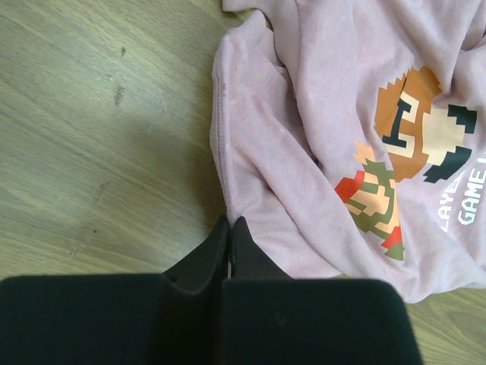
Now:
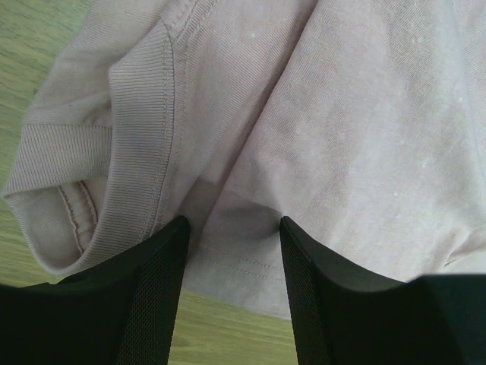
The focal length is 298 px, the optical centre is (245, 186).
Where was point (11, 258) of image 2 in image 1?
[76, 169]
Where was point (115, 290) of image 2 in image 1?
on the gripper
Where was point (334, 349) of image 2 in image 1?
on the gripper
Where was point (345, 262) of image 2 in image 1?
on the gripper
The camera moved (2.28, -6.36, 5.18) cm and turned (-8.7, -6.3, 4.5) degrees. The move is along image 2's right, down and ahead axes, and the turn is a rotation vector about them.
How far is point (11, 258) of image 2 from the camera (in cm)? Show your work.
In image 1: (76, 169)
Lens distortion: small
Corrected for the turn = (76, 169) rotated by (8.7, 6.3, -4.5) degrees = (112, 137)
Disparity in y = 137 - 258 = -121 px
Pixels from centre = 137 - 186 = -49 px
Depth = (focal length * move down - pixels from centre * move ahead) / disparity = (298 * (-6.36) - (-49) * 5.18) / (-121) = (-1895.28 - (-253.82)) / (-121) = -1641.46 / (-121) = 13.6 cm
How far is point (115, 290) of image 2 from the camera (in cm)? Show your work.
In image 1: it moves with the camera, so can't triangulate
Depth by eye ~ 6.4 cm
